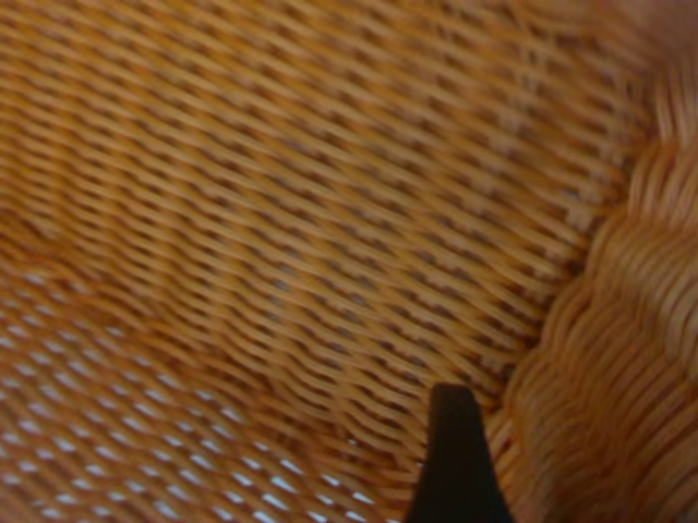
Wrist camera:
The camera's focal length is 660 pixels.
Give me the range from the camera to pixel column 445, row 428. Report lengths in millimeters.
105 millimeters, roughly.
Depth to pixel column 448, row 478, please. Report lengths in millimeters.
91 millimeters.
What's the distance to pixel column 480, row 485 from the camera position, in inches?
3.5 inches, roughly.
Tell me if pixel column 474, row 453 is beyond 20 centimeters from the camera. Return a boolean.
False
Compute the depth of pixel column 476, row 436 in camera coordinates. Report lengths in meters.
0.103 meters from the camera.
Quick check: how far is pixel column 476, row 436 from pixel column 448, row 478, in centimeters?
1.3 centimeters
